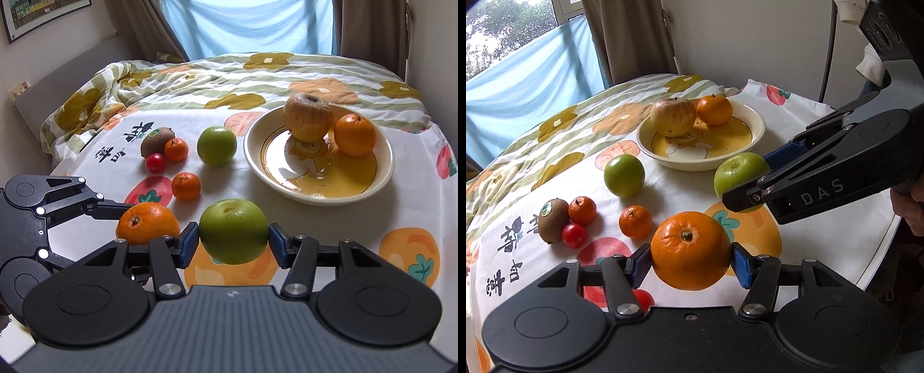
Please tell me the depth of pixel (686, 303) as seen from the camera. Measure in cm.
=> 17.8 centimeters
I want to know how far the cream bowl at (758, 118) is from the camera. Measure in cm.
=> 30.8 centimeters
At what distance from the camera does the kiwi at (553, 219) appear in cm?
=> 22.5 centimeters
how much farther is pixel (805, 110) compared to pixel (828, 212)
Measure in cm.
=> 11.0 centimeters
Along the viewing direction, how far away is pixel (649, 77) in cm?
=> 116.4 centimeters
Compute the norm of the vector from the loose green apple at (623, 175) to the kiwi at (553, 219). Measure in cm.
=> 10.7 centimeters
